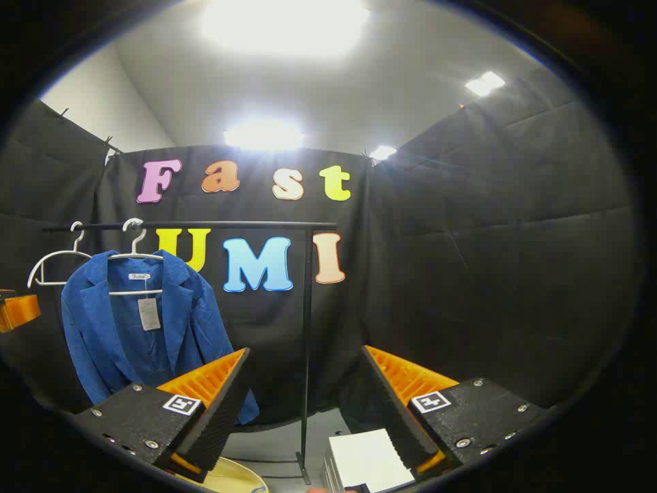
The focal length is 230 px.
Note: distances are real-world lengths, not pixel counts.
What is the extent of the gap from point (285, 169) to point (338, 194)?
1.169ft

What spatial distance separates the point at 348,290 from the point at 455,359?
0.683 m

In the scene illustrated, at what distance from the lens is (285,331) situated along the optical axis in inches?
38.65

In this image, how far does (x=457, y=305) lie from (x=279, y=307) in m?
0.786

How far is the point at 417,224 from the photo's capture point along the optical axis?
36.79 inches

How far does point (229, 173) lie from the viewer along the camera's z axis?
1.097 metres

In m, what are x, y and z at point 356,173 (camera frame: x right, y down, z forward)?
(0.185, -0.528, 1.335)

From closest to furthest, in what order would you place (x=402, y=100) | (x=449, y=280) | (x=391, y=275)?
(x=449, y=280)
(x=391, y=275)
(x=402, y=100)

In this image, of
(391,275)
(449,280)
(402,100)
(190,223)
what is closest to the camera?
(190,223)

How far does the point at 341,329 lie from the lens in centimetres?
109.0

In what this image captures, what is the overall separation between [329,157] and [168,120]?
2.349 metres

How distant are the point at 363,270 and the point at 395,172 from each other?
64.3 cm

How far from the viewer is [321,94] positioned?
183.8 centimetres

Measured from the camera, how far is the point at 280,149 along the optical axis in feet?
4.015

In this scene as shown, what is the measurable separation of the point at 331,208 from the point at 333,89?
1.703 m

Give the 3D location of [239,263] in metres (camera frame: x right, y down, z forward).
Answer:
(-0.426, 0.095, 0.998)

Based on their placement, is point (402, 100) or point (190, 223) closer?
point (190, 223)

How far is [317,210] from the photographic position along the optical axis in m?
1.198

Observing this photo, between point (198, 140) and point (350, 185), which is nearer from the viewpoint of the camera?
point (350, 185)

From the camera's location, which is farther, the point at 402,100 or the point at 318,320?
the point at 402,100

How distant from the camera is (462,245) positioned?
703mm

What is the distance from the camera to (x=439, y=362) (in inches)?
25.96

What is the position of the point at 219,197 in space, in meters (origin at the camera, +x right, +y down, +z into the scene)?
(-0.579, -0.304, 1.051)
